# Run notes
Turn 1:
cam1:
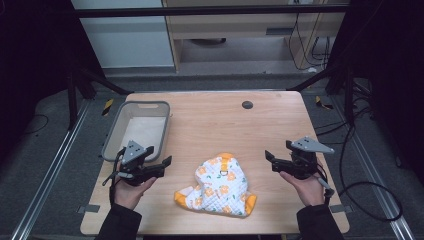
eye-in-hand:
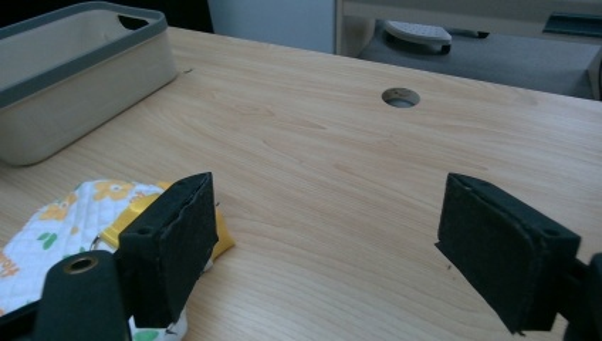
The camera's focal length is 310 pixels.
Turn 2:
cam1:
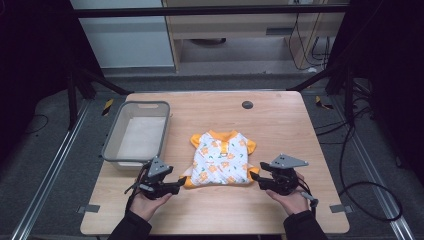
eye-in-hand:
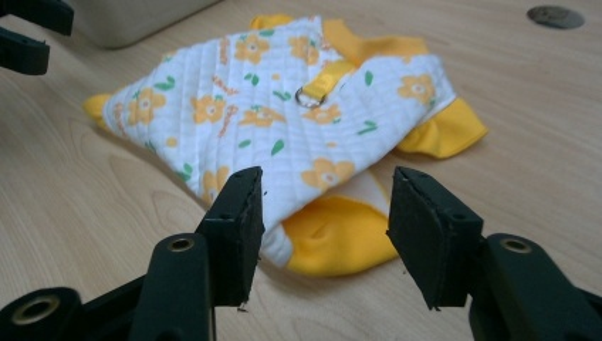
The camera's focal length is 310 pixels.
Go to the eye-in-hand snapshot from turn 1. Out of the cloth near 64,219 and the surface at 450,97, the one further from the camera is the surface at 450,97.
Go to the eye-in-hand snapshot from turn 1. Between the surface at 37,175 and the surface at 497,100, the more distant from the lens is the surface at 497,100.
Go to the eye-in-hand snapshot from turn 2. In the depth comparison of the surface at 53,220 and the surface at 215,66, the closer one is the surface at 53,220.
